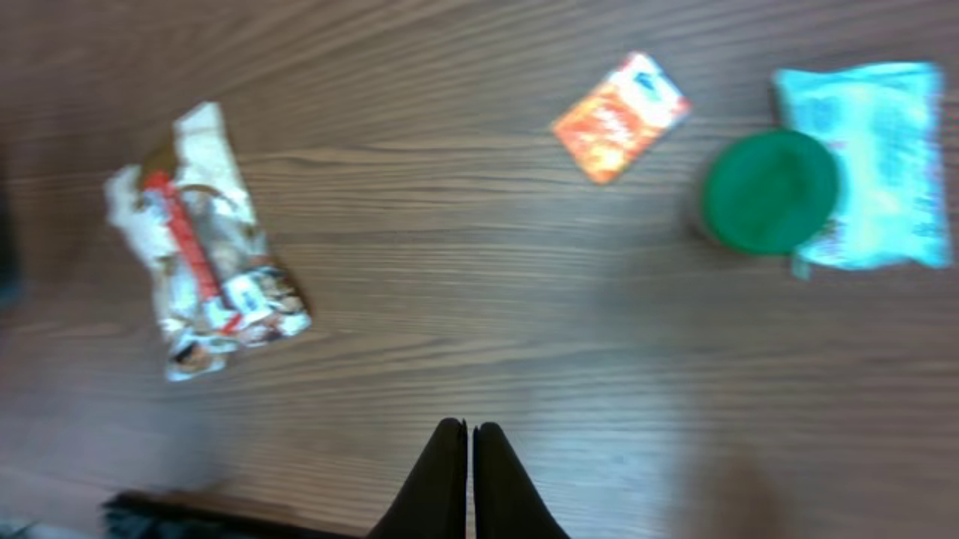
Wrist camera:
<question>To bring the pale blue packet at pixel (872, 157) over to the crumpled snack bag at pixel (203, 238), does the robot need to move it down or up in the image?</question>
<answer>down</answer>
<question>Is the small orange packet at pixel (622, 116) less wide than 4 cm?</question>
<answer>nope</answer>
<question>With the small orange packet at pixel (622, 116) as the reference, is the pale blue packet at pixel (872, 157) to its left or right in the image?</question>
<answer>right</answer>
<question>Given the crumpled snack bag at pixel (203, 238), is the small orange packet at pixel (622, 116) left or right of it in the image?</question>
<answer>right</answer>
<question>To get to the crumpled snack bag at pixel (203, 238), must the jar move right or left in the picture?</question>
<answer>left</answer>
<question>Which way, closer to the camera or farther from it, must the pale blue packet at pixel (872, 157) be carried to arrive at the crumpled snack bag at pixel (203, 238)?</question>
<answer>farther</answer>
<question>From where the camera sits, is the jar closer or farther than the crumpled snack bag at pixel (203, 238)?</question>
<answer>closer</answer>
